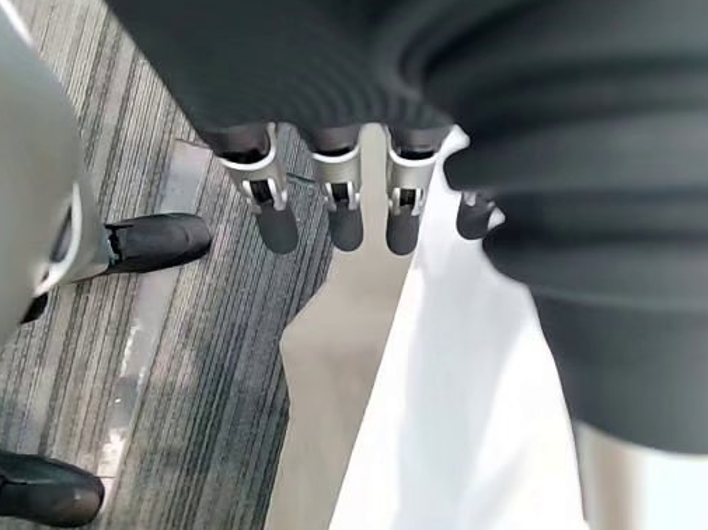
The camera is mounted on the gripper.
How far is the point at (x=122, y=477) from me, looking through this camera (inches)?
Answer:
The z-distance from the camera to the point at (x=122, y=477) is 23.2 in.
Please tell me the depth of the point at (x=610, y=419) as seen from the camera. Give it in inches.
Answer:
The z-distance from the camera to the point at (x=610, y=419) is 2.3 in.
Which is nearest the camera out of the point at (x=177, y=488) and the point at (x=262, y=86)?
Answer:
Between the point at (x=177, y=488) and the point at (x=262, y=86), the one that comes first in depth is the point at (x=262, y=86).
